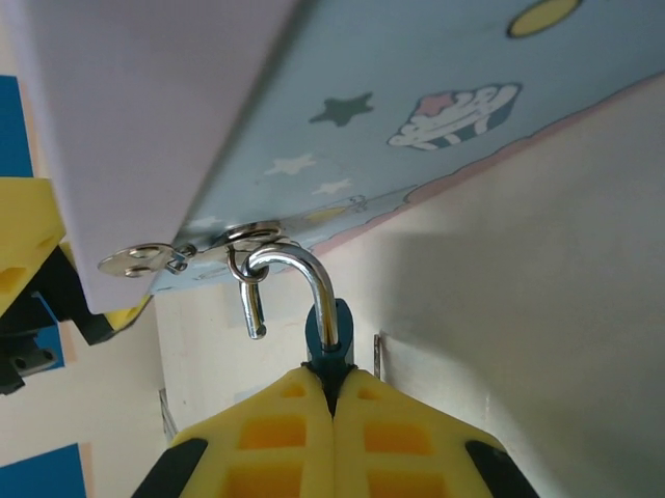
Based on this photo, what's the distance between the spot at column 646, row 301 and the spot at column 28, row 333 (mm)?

About 252 millimetres.

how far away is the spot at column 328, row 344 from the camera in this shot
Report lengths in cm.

The depth is 9.1 centimetres.

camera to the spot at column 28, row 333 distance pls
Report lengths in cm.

20.7 centimetres.

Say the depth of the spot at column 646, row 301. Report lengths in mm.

Estimated at 63 millimetres.

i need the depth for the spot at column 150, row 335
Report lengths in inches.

I'd estimate 26.3 inches.

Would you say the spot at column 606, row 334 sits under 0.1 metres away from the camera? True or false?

True.

